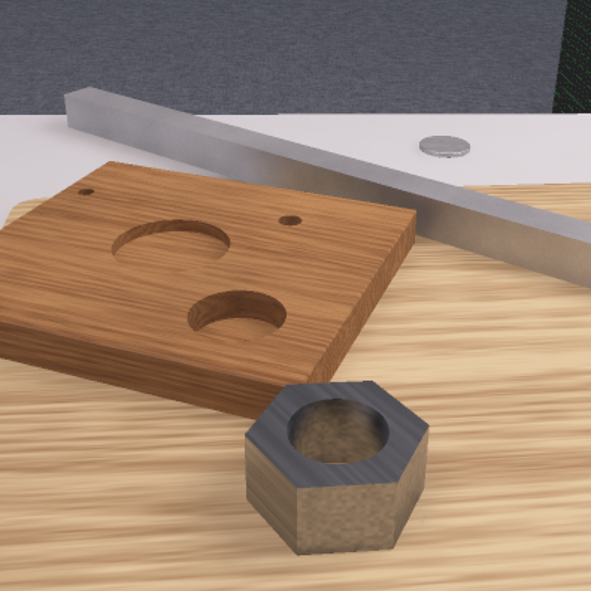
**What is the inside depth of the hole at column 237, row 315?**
0.009 metres

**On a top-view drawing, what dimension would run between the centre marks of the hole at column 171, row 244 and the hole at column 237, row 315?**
0.044 metres

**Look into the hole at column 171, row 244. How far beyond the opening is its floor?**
0.004 metres

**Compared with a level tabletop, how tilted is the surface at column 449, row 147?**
2°

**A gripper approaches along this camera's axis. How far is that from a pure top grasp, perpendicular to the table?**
60°

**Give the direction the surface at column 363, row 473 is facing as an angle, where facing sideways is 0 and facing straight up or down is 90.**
90°

